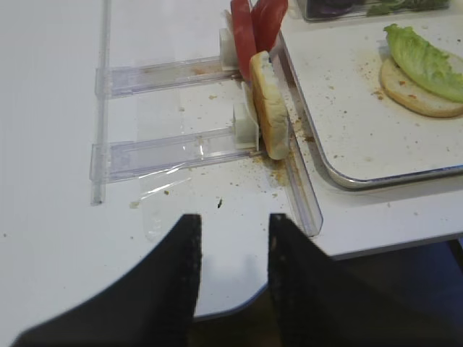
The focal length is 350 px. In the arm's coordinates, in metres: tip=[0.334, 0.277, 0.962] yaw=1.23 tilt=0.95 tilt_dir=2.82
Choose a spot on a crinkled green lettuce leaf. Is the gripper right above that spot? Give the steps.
Crinkled green lettuce leaf: pixel (425, 63)
Where the gripper would land: (238, 318)
Offset right in the picture ≈ 0.180 m
Offset up in the picture ≈ 0.213 m
Picture right, in the arm's axes = (cos(yaw), sin(yaw)) = (cos(1.23), sin(1.23)) = (0.334, 0.942)
Picture up, in the arm's axes = (-sin(yaw), cos(yaw)) = (-0.942, 0.334)
Move = offset right * picture right + offset up * picture up = 0.180 * (0.334, 0.942) + 0.213 * (-0.942, 0.334) = (-0.141, 0.241) m
New position = tip + move = (0.334, 0.277) + (-0.141, 0.241) = (0.193, 0.518) m
Distance to move = sqrt((-0.141)^2 + 0.241^2) = 0.279 m
Lined up (within 0.02 m)? 0.279 >= 0.02, so no
